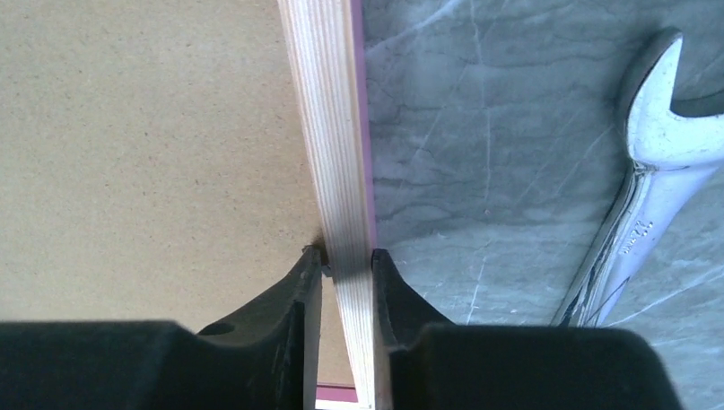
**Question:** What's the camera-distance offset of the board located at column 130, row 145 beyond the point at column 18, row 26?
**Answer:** 2.4 cm

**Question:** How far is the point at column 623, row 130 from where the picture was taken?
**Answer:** 10.8 cm

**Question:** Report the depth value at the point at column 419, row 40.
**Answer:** 10.3 cm

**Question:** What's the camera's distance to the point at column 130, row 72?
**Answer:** 11.0 cm

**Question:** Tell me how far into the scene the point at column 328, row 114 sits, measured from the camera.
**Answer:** 10.2 cm

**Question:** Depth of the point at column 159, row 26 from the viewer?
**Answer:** 10.1 cm

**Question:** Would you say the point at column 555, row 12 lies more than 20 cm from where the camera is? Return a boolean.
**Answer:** false

